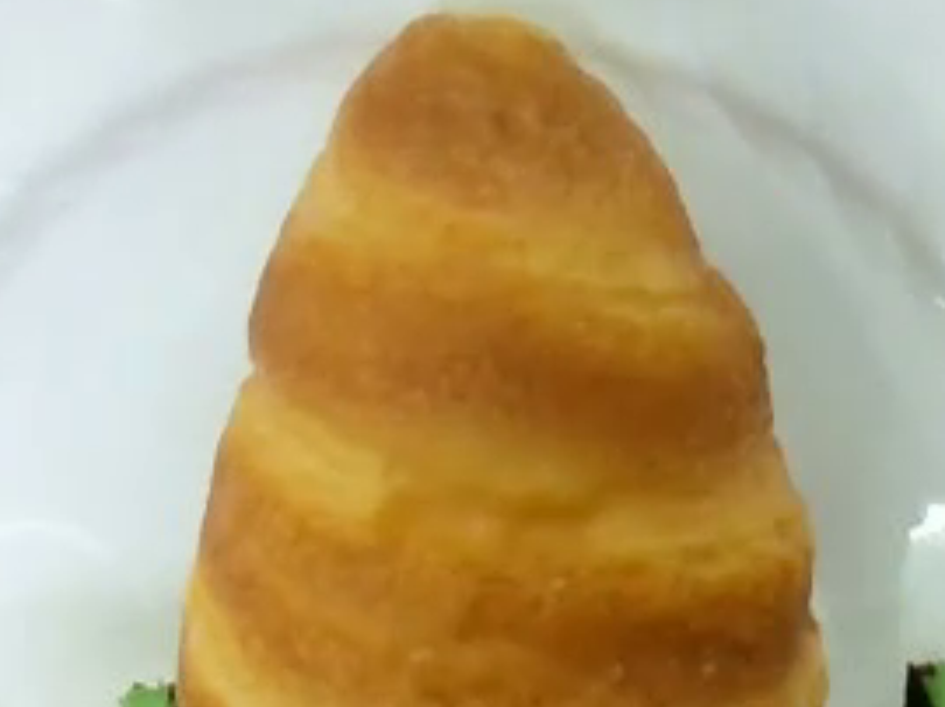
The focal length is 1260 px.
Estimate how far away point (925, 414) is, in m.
0.13
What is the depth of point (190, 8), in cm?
12.0
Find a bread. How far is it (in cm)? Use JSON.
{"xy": [495, 544], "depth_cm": 10.7}
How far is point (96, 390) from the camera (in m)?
0.14
